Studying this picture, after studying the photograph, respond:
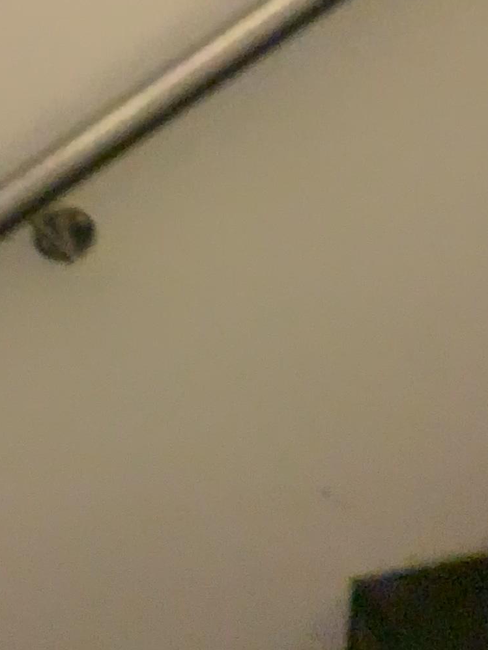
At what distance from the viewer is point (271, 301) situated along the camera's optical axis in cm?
112

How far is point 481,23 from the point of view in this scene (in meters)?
1.01

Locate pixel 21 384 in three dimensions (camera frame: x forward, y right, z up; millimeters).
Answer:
(1091, -229, -62)

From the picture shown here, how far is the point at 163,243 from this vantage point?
3.43ft

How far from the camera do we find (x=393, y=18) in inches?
38.7

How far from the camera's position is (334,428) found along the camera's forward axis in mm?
1258

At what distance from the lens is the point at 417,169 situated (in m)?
1.08

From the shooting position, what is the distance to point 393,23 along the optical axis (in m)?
0.99

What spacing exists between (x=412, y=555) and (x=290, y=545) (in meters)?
0.18

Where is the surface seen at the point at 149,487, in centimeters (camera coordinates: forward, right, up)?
(122, -11, -18)

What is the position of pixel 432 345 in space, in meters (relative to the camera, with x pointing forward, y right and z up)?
(1.23, 0.21, -0.02)

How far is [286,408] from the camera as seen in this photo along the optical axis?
1216 millimetres

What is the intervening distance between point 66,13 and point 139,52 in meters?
0.08

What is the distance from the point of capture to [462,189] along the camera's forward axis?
1.11 m

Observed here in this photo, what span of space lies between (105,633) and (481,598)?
0.46 meters
